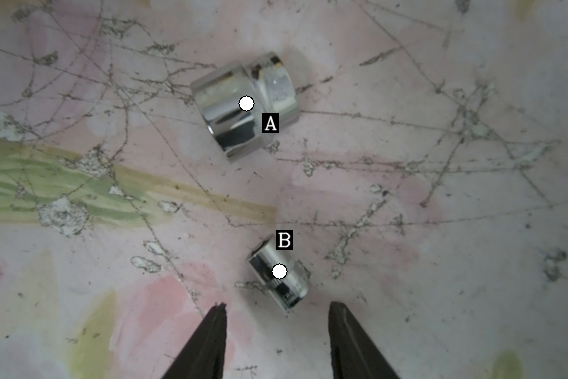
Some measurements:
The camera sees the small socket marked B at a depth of 0.097 m.
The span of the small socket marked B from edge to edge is 0.016 m.
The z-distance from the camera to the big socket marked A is 0.081 m.
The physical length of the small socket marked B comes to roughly 0.027 m.
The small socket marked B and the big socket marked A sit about 0.062 m from each other.
